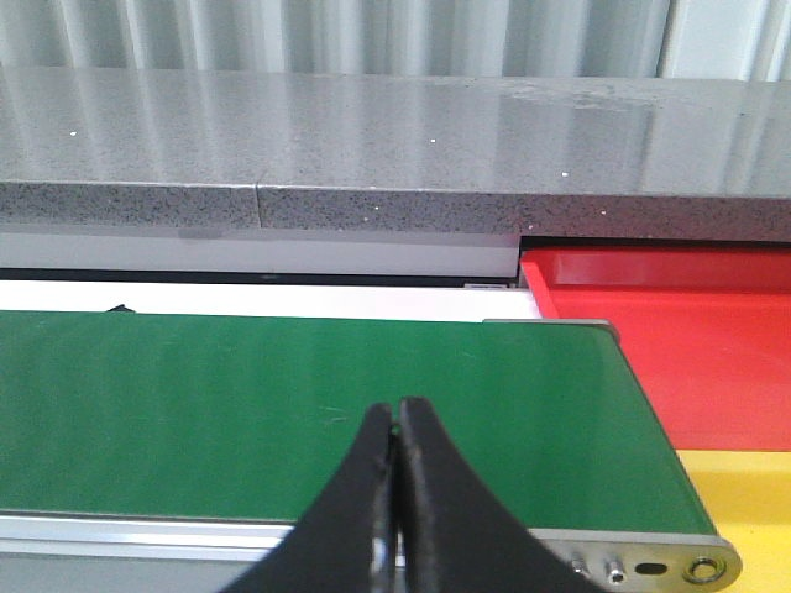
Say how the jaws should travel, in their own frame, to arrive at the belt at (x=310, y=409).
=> left 4.3 cm, then down 8.8 cm, then forward 15.2 cm
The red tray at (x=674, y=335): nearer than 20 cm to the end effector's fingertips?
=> nope
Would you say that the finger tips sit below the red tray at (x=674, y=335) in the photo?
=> yep
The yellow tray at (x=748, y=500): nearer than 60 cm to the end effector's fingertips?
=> yep
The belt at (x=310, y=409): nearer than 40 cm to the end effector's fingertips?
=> yep
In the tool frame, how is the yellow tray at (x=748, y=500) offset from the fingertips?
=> right 17.8 cm, then down 14.4 cm, then forward 15.8 cm
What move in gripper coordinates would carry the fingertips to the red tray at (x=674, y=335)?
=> right 21.5 cm, then down 13.6 cm, then forward 33.8 cm
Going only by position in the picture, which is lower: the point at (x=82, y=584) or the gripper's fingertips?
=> the point at (x=82, y=584)
